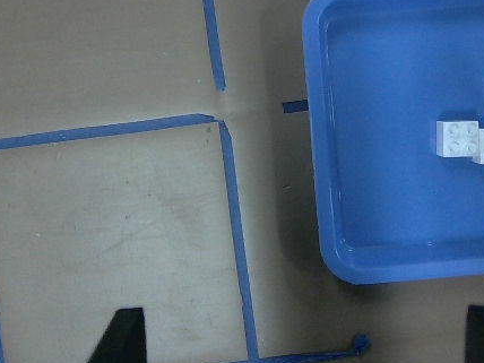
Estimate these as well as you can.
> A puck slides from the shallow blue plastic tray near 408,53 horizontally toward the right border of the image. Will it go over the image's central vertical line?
no
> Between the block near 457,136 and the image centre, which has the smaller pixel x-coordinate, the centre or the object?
the centre
